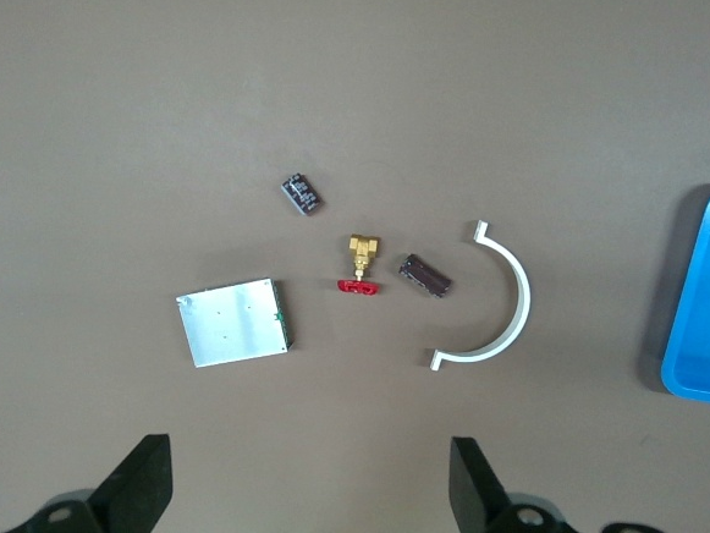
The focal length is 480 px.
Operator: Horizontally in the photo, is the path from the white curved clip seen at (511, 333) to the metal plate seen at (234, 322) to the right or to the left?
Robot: left
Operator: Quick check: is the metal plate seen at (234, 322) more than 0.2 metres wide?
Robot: no
